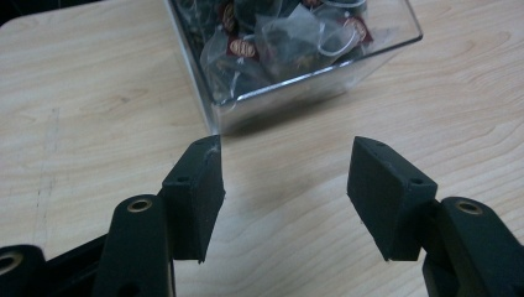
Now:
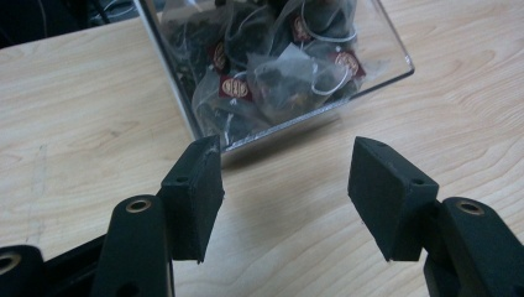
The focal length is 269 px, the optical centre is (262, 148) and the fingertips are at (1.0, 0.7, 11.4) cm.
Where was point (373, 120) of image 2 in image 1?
[380, 96]
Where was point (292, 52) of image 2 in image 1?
[300, 12]
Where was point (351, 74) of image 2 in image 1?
[359, 40]
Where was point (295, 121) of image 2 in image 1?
[300, 79]
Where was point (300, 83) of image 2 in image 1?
[307, 44]
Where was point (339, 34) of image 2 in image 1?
[348, 1]
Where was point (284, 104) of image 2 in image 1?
[290, 64]
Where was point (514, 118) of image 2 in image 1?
out of view
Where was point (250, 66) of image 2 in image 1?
[258, 26]
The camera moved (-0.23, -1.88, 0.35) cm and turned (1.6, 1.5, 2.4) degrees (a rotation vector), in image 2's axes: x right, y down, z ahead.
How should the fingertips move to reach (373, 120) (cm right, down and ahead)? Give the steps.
Same point in image 1: (380, 96)
Lens distortion: small
With the camera's turn undone = (380, 96) rotated by (-1.6, -1.5, -2.4) degrees = (369, 100)
Shift in y = 100 - 120 = -20 px
Pixels from centre = 100 - 148 = -48 px
Depth = (focal length · move down - pixels from centre · move ahead) / shift = (269 · (-1.88) - (-48) · 0.35) / (-20) = (-505.72 - (-16.8)) / (-20) = -488.92 / (-20) = 24.4 cm
Right of the camera = (x - centre x) · depth / focal length = (373 - 262) · 24.4 / 269 = 10.1 cm
Down from the camera = (y - centre y) · depth / focal length = (120 - 148) · 24.4 / 269 = -2.5 cm
Offset = (right, down, depth) - fingertips = (10.1, -2.5, 24.4) - (1.0, 0.7, 11.4) = (9.1, -3.2, 13.0) cm
Between the fingers? no
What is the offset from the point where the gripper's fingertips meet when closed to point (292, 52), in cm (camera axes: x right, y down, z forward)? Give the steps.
Same point in image 1: (300, 12)
Lens distortion: small
With the camera's turn undone = (300, 12) rotated by (-1.6, -1.5, -2.4) degrees = (287, 20)
Shift in y = 20 - 52 = -32 px
Pixels from centre = 20 - 148 = -128 px
Depth = (focal length · move down - pixels from centre · move ahead) / shift = (269 · (-1.88) - (-128) · 0.35) / (-32) = (-505.72 - (-44.8)) / (-32) = -460.92 / (-32) = 14.4 cm
Right of the camera = (x - centre x) · depth / focal length = (292 - 262) · 14.4 / 269 = 1.6 cm
Down from the camera = (y - centre y) · depth / focal length = (52 - 148) · 14.4 / 269 = -5.1 cm
Offset = (right, down, depth) - fingertips = (1.6, -5.1, 14.4) - (1.0, 0.7, 11.4) = (0.6, -5.8, 3.0) cm
Between the fingers? no
